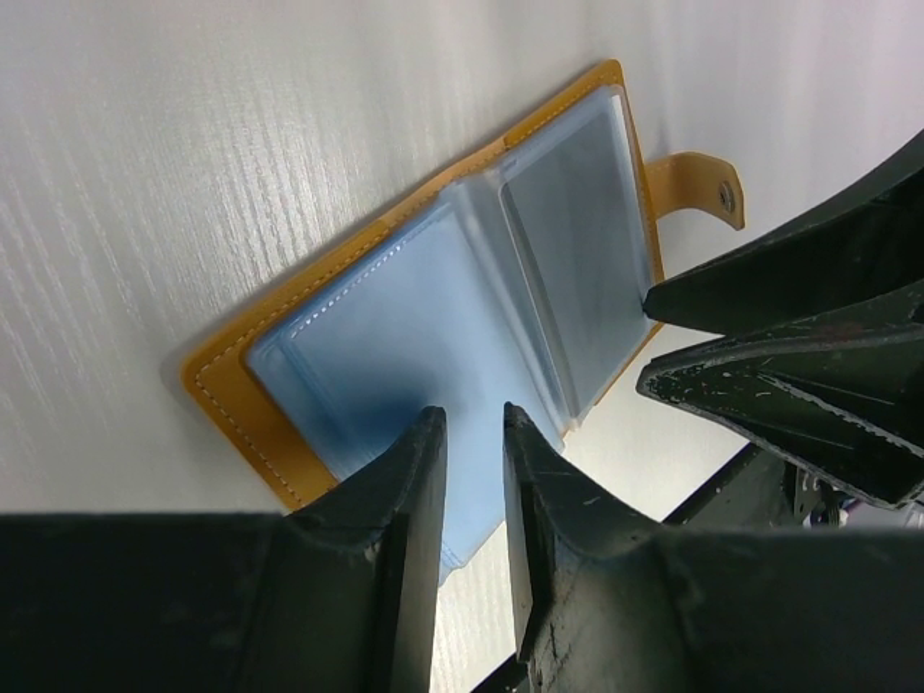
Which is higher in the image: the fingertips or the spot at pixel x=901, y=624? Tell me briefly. The fingertips are higher in the image.
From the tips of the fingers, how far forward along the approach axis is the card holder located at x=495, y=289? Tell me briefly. 0.033 m.
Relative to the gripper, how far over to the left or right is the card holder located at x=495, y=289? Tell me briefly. Estimate: 0.006 m to the right.
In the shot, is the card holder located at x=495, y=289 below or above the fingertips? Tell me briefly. In the shot, the card holder located at x=495, y=289 is above the fingertips.
